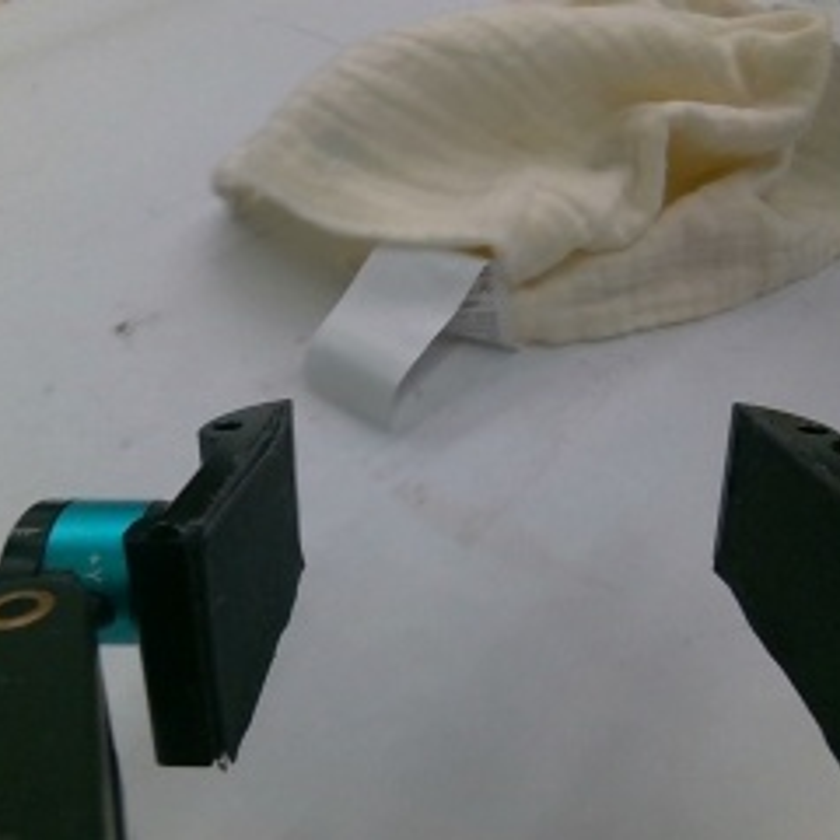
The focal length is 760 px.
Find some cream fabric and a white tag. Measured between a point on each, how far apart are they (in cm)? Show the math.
Cream fabric: at (635, 145), depth ≈ 21.2 cm
White tag: at (414, 288), depth ≈ 20.0 cm
Gap in the image plane ≈ 7.5 cm
Depth gap = 21.2 - 20.0 = 1.2 cm
Distance = √(gap in the image plane² + depth gap²) = √(7.5² + 1.2²) = 7.6 cm
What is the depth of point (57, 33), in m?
0.347
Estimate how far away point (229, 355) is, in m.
0.213
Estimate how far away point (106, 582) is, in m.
0.078
